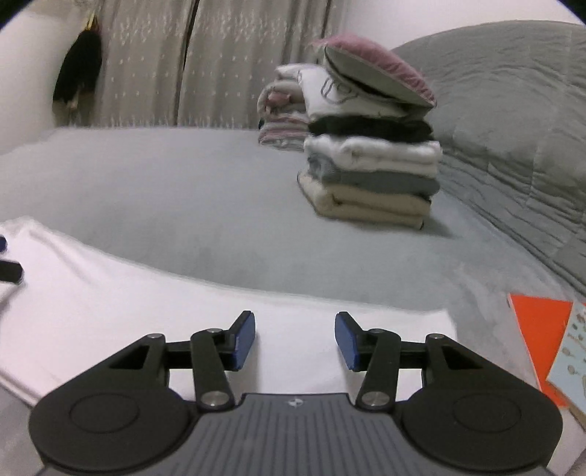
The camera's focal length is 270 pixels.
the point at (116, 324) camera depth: 153mm
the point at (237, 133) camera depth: 1169mm
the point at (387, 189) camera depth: 386mm
